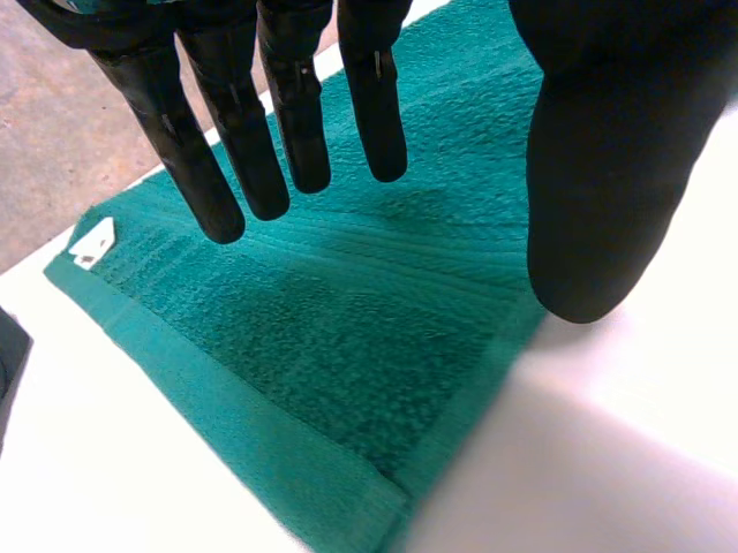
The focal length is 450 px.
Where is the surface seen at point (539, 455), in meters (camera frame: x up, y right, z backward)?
(-0.045, 0.043, -0.115)

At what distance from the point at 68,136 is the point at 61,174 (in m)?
0.045

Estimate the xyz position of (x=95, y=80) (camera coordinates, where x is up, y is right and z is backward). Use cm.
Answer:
(23.8, -32.6, -53.2)

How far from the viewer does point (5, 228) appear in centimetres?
51.3

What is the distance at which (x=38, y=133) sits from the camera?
512 mm

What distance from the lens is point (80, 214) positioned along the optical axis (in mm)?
552

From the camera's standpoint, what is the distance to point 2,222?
20.11 inches

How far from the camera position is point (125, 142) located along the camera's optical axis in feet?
1.853

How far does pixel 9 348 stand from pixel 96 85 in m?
0.419

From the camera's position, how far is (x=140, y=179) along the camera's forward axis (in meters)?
0.575

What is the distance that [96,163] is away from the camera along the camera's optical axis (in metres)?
0.551

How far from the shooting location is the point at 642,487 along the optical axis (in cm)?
10.3

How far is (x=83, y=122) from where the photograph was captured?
0.534 meters

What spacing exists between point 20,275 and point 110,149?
0.609ft

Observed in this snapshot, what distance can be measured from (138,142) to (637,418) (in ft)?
2.044

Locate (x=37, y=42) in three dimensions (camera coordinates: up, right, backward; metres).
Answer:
(0.263, -0.366, -0.494)
